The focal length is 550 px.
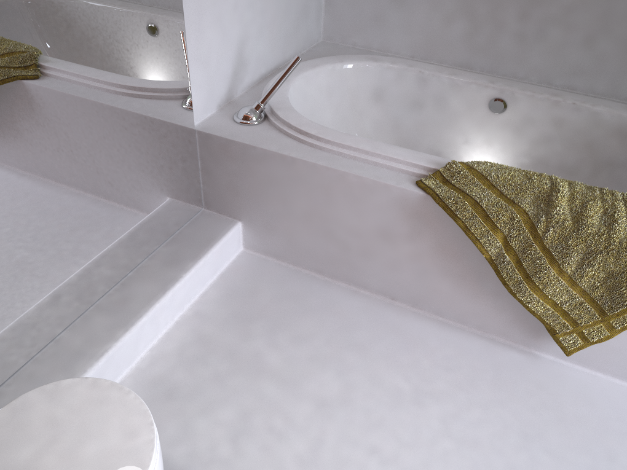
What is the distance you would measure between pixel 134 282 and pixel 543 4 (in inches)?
72.0

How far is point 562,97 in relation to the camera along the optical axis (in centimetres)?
210

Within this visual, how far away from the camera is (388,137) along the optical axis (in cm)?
245

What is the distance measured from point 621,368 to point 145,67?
5.32 feet

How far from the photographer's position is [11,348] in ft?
4.49

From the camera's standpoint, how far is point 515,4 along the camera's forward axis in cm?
215

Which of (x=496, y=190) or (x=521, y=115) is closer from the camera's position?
(x=496, y=190)

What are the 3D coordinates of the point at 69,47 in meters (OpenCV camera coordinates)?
(-0.56, -0.43, 1.25)

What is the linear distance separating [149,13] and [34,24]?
37 cm

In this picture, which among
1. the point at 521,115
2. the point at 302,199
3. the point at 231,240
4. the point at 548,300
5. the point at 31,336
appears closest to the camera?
the point at 31,336

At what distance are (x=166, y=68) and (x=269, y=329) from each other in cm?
85

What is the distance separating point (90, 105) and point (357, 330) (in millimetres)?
1017

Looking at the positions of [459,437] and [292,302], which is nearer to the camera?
[459,437]

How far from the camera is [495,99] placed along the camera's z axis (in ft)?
7.16

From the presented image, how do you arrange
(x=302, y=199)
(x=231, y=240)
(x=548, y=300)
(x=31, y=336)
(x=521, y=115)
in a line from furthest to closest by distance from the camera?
(x=521, y=115) > (x=231, y=240) > (x=302, y=199) > (x=548, y=300) > (x=31, y=336)

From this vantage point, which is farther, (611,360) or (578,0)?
(578,0)

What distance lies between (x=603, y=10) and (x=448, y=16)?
22.8 inches

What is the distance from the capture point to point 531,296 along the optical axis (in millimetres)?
1529

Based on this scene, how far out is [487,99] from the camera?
86.7 inches

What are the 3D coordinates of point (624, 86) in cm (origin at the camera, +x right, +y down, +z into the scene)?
(122, -58, 214)

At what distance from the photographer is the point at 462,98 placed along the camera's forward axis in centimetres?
224

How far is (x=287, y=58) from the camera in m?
2.32

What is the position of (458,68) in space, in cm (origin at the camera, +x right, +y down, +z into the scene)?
(63, -73, 238)
